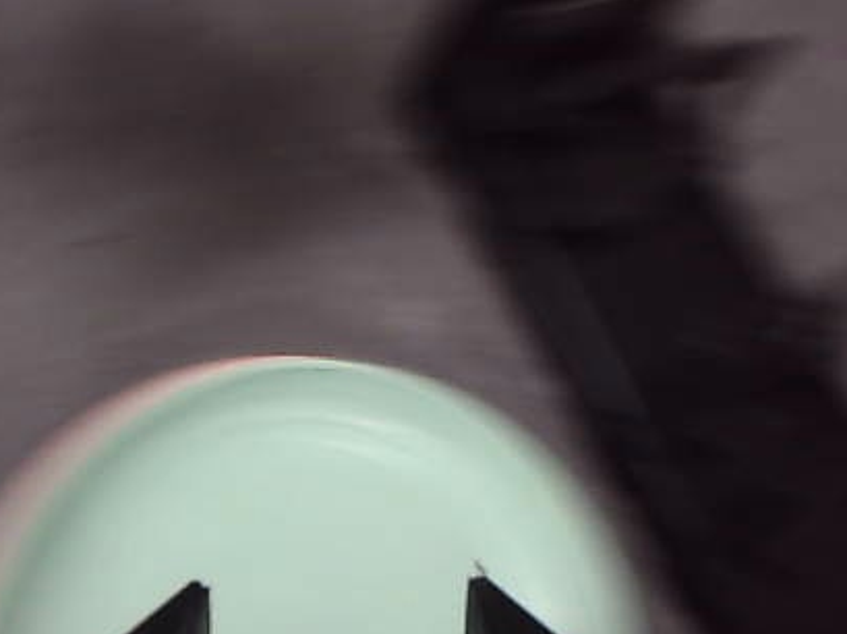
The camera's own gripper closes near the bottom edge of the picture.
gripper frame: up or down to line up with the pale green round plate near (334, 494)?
down

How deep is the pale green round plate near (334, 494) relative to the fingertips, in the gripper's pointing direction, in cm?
19.0 centimeters

